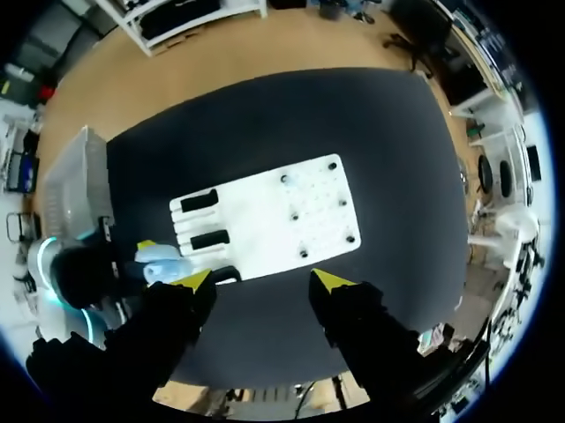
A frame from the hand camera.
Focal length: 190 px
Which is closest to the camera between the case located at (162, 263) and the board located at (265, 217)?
the case
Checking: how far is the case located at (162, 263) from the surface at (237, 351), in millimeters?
approx. 276mm
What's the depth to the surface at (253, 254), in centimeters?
approx. 28.7cm
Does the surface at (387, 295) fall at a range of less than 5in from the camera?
no
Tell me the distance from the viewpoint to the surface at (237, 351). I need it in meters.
approx. 0.288m
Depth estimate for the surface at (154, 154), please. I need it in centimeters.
approx. 30.0cm
